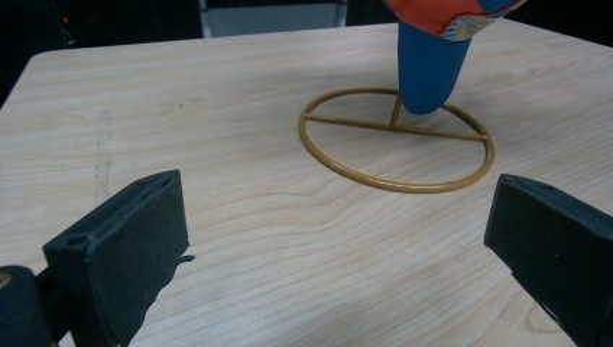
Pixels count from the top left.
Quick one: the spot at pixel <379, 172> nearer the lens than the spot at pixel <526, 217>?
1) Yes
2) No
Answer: 2)
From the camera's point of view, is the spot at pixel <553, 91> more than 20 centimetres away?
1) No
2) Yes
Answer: 2)
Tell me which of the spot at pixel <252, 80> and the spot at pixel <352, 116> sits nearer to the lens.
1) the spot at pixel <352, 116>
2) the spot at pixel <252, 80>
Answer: 1)
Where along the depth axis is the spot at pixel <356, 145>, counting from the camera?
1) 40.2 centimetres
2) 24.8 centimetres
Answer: 2)
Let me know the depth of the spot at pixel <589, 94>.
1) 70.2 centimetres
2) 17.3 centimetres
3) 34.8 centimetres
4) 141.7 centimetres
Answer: 3)
